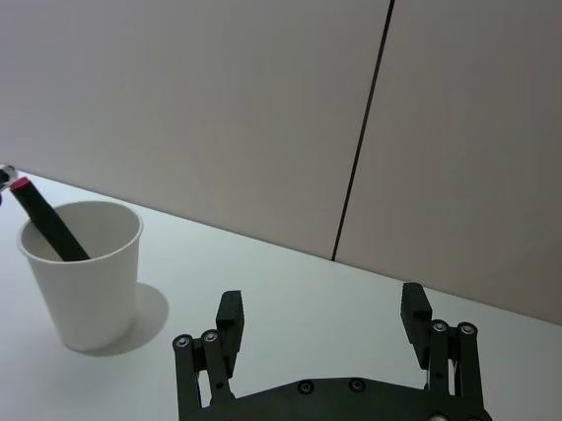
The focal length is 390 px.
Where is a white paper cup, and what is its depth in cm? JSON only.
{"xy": [89, 293], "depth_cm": 30.0}
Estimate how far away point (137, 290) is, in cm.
41.7
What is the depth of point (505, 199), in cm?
42.3
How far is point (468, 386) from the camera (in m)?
0.138
